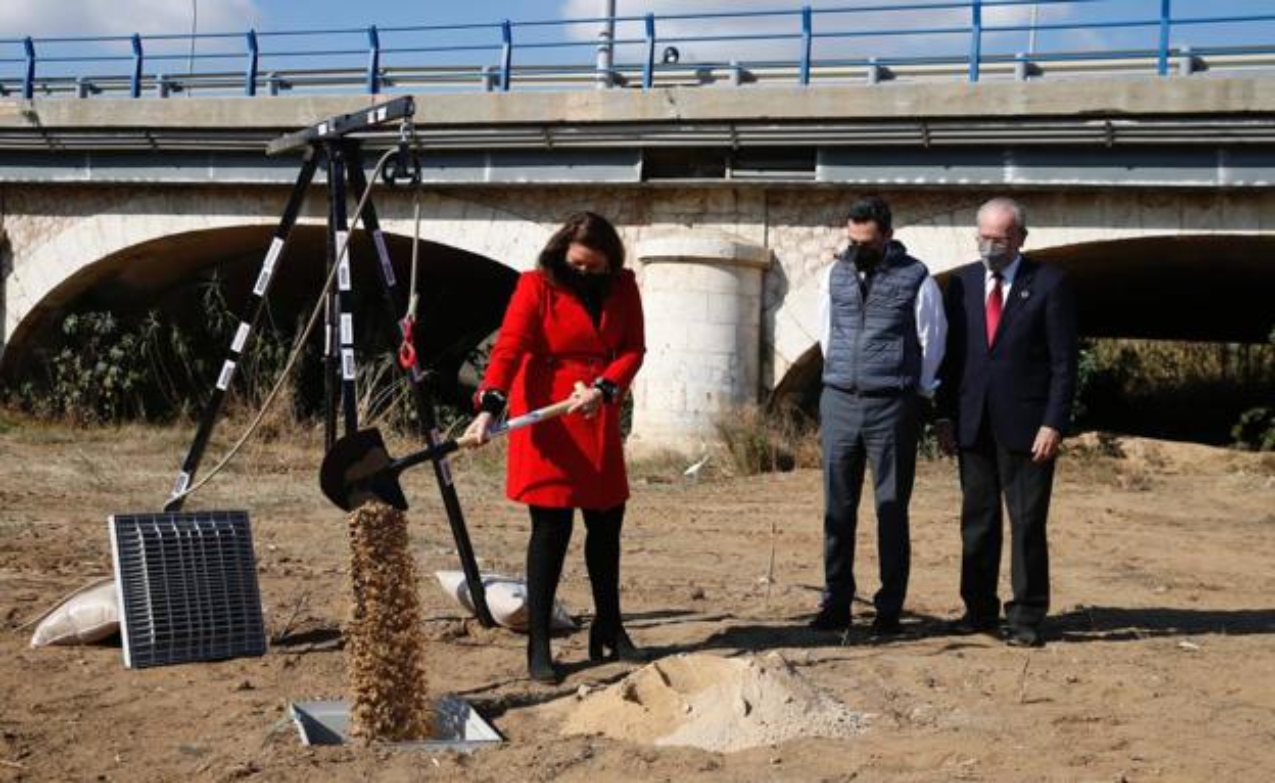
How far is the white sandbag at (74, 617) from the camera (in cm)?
614.5
